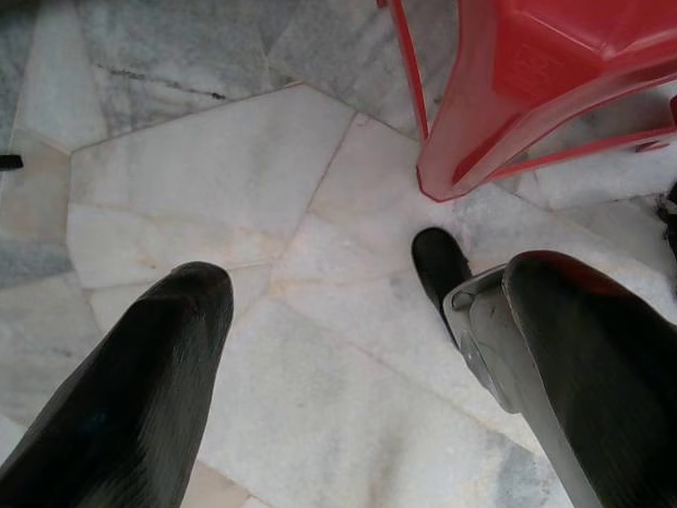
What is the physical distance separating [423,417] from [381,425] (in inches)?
2.55

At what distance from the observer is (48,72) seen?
713 mm

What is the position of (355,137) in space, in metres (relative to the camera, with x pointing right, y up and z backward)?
(0.024, 0.170, -0.644)

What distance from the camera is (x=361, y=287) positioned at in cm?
66.4

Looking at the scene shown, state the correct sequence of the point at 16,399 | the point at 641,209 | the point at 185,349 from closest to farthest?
the point at 185,349 → the point at 641,209 → the point at 16,399

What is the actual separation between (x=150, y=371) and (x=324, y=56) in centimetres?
65.1

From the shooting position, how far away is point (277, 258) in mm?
681

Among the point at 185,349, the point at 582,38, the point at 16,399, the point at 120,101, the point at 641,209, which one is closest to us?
the point at 185,349

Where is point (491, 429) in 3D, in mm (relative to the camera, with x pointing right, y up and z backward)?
(227, -261, -652)

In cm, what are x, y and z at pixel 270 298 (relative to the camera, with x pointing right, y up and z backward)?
(-10.6, -7.0, -68.9)

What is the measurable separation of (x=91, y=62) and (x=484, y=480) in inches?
35.07

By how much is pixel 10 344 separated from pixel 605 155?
101.0 centimetres

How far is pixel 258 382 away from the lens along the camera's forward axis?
70.6 cm

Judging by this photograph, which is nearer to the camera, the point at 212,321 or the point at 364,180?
the point at 212,321

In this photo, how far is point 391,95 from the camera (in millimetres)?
630

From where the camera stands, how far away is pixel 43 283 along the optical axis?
75.8cm

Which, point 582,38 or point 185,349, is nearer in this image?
point 185,349

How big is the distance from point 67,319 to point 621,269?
0.879 meters

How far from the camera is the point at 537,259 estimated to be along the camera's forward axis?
93 mm

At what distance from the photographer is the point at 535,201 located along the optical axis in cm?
61.6

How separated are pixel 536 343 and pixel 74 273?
0.814m

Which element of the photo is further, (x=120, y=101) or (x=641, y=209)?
(x=120, y=101)

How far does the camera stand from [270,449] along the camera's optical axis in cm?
71.4
